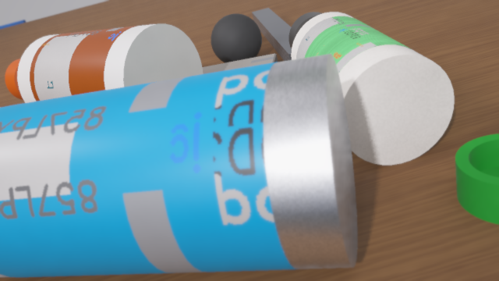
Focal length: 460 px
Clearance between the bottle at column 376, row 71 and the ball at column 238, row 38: 4 cm
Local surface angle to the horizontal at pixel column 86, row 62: 50°
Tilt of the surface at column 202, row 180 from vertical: 25°
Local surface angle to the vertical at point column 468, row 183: 0°
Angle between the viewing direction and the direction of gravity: 65°
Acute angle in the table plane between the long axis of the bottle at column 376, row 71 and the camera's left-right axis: 84°
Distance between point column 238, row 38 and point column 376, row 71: 17 cm
